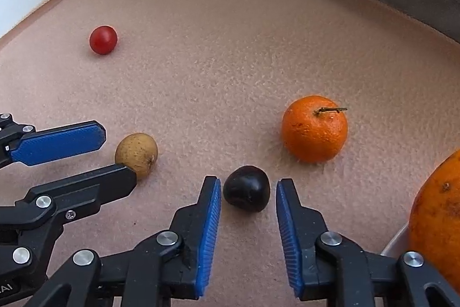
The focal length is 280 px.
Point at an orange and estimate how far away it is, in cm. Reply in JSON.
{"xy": [314, 127], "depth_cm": 13.6}
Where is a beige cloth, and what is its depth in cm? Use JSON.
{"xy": [226, 34], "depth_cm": 21.3}
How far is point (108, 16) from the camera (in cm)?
23.8
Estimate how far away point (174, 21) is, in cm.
22.5
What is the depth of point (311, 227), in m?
0.086
